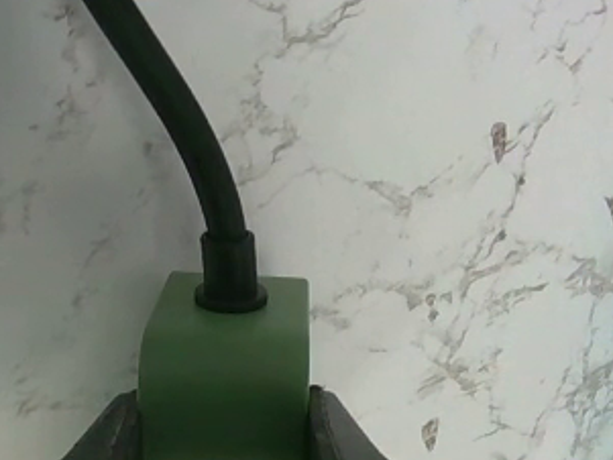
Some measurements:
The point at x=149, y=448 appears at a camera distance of 13.0 centimetres.
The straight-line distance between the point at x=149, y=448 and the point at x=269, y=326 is 2.9 centimetres.
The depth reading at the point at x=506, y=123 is 21.9 centimetres.
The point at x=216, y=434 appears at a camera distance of 13.0 centimetres.
